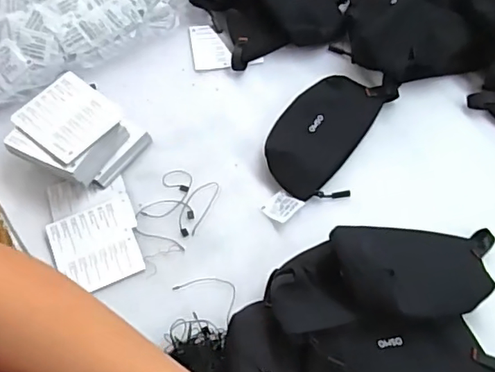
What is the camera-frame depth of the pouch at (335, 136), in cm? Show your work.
Edge pixels: (385, 80), (291, 196)
Actual size across the view ≈ 19.5 cm
Size in pixels = √((385 − 291)² + (196 − 80)²) = 149 px
Focal length ≈ 510 px
Distance from the camera = focal length × actual size / size in pixels = 510 × 19.5 / 149 = 66.7 cm
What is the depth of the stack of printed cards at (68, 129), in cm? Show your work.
Edge pixels: (30, 100), (117, 176)
Actual size across the view ≈ 14.3 cm
Size in pixels = √((117 − 30)² + (176 − 100)²) = 116 px
Distance from the camera = focal length × actual size / size in pixels = 510 × 14.3 / 116 = 62.9 cm
